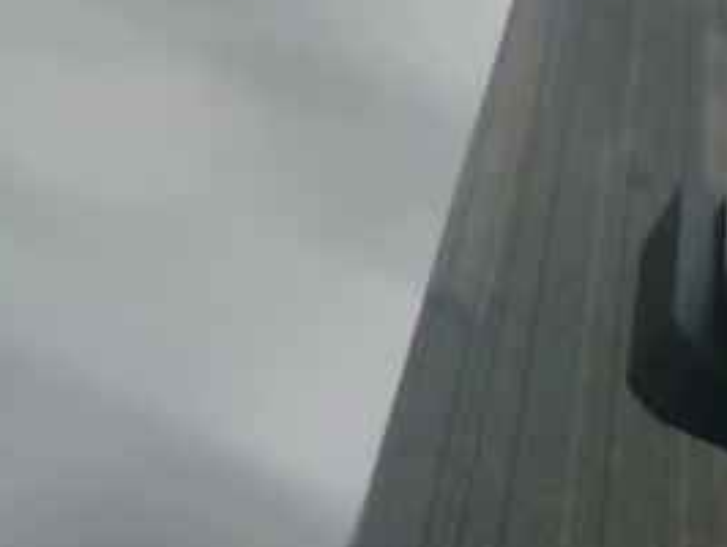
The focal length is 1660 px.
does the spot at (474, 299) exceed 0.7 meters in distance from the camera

yes

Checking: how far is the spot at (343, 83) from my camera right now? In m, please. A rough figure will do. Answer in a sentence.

The spot at (343, 83) lies at roughly 0.47 meters from the camera.

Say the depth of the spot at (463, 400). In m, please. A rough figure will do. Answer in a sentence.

From the viewpoint of this photo, the spot at (463, 400) is 1.29 meters away.

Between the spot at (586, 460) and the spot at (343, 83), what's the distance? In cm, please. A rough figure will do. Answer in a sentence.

The distance of the spot at (586, 460) from the spot at (343, 83) is about 87 centimeters.

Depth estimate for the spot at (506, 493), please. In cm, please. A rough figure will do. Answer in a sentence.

The estimated depth of the spot at (506, 493) from the camera is 124 centimeters.

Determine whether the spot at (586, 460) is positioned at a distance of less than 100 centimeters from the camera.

no

